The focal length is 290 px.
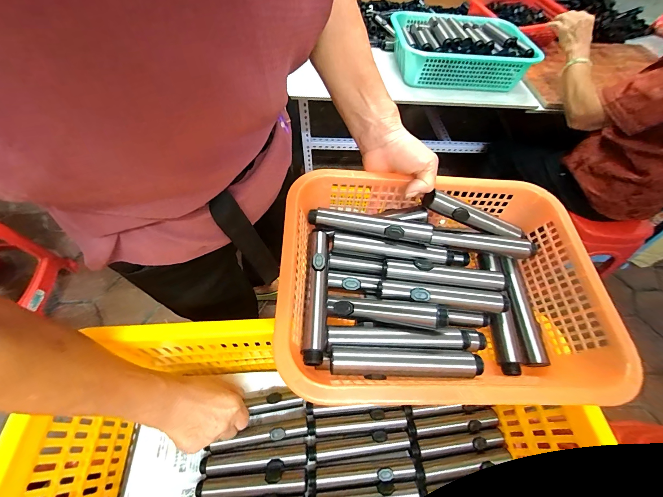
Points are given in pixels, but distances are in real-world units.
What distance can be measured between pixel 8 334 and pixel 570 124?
112.2 centimetres

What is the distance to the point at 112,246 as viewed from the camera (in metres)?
0.307

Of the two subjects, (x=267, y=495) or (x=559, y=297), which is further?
(x=267, y=495)

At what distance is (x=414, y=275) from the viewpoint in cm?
33.6

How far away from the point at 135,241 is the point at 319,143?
96.2cm

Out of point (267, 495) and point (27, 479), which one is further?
point (267, 495)

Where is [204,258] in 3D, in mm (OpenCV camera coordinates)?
(-200, 16, 451)

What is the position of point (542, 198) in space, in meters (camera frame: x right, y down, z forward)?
(0.262, -0.062, 0.356)

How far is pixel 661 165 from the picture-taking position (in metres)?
0.641

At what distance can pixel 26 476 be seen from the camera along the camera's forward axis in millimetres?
270

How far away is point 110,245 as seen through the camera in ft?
1.001

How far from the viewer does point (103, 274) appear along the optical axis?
111.6 centimetres

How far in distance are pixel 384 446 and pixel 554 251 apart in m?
0.350

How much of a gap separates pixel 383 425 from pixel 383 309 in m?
0.237

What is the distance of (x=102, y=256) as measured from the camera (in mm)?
306

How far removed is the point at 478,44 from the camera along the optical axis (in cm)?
74.8

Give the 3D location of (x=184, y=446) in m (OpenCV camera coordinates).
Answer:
(-0.183, 0.247, 0.356)

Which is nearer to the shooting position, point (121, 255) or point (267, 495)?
point (121, 255)

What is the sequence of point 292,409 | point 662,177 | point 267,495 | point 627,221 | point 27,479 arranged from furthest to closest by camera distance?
point 627,221 → point 662,177 → point 292,409 → point 267,495 → point 27,479

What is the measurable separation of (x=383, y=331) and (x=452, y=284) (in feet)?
0.338

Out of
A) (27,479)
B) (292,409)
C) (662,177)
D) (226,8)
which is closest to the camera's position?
(226,8)

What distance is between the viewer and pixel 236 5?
0.170 meters

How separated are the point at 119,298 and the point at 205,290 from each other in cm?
92.2
